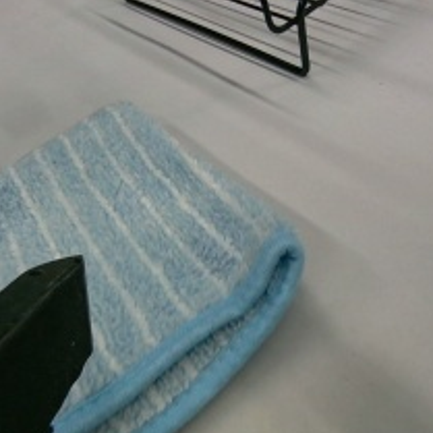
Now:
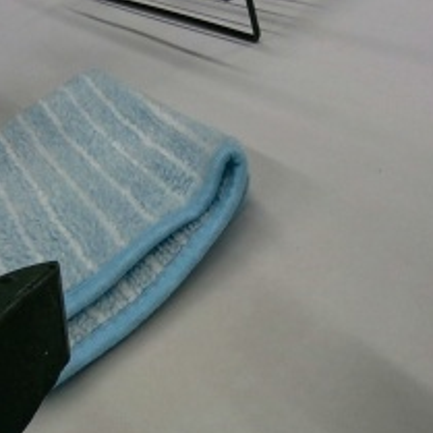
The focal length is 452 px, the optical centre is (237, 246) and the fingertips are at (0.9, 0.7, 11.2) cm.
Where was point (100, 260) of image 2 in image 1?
[126, 359]
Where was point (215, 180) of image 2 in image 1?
[266, 275]
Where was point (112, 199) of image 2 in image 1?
[141, 279]
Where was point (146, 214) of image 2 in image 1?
[180, 304]
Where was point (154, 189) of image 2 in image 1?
[190, 270]
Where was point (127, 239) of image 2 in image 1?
[158, 336]
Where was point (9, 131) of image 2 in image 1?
[25, 171]
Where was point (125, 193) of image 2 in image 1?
[156, 272]
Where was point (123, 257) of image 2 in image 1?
[153, 361]
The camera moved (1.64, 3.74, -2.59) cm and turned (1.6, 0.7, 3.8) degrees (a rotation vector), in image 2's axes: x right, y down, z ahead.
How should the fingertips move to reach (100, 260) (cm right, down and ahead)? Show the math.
Same point in image 1: (126, 359)
Lens distortion: small
Corrected for the turn = (126, 359) rotated by (-1.6, -0.7, -3.8) degrees = (128, 380)
Disparity in y = 380 − 260 = 120 px
Pixels from centre = 380 − 246 = 134 px
Depth = (focal length × move down − pixels from centre × move ahead) / disparity = (452 × 3.74 − 134 × (-2.59)) / 120 = (1690.48 − (-347.06)) / 120 = 2037.54 / 120 = 17.0 cm
Right of the camera = (x − centre x) × depth / focal length = (100 − 237) × 17.0 / 452 = -5.2 cm
Down from the camera = (y − centre y) × depth / focal length = (260 − 246) × 17.0 / 452 = 0.5 cm
From the fingertips = (right, down, depth) − fingertips = (-5.2, 0.5, 17.0) − (0.9, 0.7, 11.2) = (-6.1, -0.2, 5.8) cm
If I closed now, would that point be between the fingertips? no
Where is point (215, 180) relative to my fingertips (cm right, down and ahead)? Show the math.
Same point in image 1: (266, 275)
Lens distortion: small
Corrected for the turn = (266, 275) rotated by (-1.6, -0.7, -3.8) degrees = (263, 286)
Disparity in y = 286 − 180 = 106 px
Pixels from centre = 286 − 246 = 40 px
Depth = (focal length × move down − pixels from centre × move ahead) / disparity = (452 × 3.74 − 40 × (-2.59)) / 106 = (1690.48 − (-103.6)) / 106 = 1794.08 / 106 = 16.9 cm
Right of the camera = (x − centre x) × depth / focal length = (215 − 237) × 16.9 / 452 = -0.8 cm
Down from the camera = (y − centre y) × depth / focal length = (180 − 246) × 16.9 / 452 = -2.5 cm
From the fingertips = (right, down, depth) − fingertips = (-0.8, -2.5, 16.9) − (0.9, 0.7, 11.2) = (-1.7, -3.2, 5.7) cm
If I closed now, would that point be between the fingertips? no
